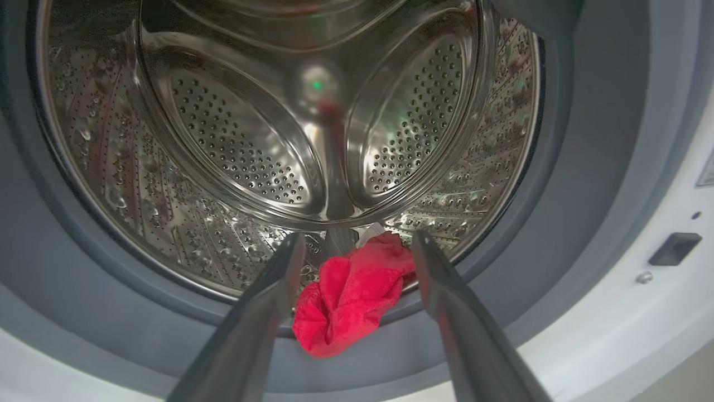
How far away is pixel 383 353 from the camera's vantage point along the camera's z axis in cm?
21.5

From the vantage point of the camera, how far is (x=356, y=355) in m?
0.214

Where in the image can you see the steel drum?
(223, 140)
